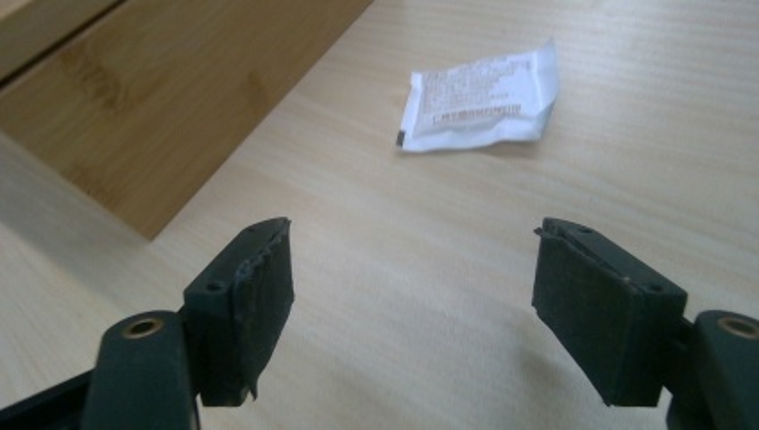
Prompt: wondering how long the white sachet is
Report lengths in m.
Response: 0.064m.

Prompt: What's the distance to the white sachet from the camera position in m?
Response: 0.162m.

Prompt: What's the camera depth reading for the table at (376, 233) in m?
Response: 0.151m.

Prompt: How far apart are the white sachet at (480, 99) and the table in real space, point to point in m?
Response: 0.071m.

